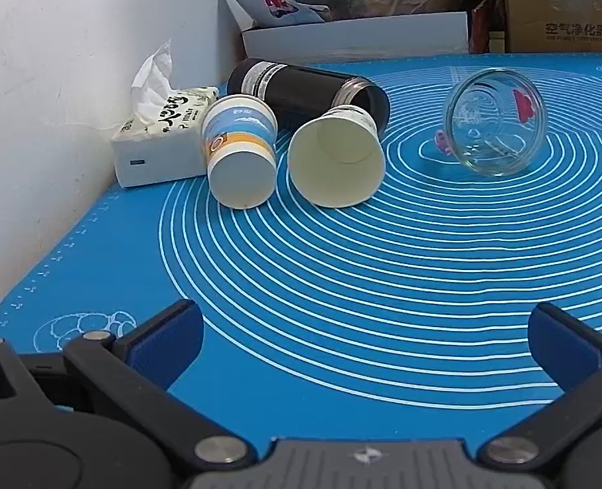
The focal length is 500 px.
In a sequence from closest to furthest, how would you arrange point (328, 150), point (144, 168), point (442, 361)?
point (442, 361) < point (328, 150) < point (144, 168)

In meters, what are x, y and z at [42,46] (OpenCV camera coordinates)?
(-0.239, -0.167, 0.376)

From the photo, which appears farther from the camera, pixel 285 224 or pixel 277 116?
pixel 277 116

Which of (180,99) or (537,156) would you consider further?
(180,99)

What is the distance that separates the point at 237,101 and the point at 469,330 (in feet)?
0.887

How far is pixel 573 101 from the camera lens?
462 mm

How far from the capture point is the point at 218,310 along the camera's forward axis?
0.941 ft

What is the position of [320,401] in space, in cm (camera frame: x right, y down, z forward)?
(0.7, 7.2, 22.0)

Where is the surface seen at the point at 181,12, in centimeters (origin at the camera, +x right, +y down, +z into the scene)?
(-17.0, -30.6, 60.6)

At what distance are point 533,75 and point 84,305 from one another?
566 mm

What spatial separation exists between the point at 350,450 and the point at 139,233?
34.4 centimetres

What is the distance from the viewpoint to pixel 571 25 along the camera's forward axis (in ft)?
2.117

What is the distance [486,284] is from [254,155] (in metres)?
0.187

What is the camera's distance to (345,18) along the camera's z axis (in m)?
0.719

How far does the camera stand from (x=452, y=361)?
222 mm

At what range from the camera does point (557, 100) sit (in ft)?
1.543

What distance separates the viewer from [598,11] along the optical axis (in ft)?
2.019

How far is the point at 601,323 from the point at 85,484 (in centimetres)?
24.0

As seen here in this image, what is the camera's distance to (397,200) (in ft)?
1.162

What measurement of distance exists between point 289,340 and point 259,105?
0.230m

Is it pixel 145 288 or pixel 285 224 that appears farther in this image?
pixel 285 224

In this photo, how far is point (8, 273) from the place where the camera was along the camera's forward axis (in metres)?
0.356

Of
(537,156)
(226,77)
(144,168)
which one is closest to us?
(537,156)
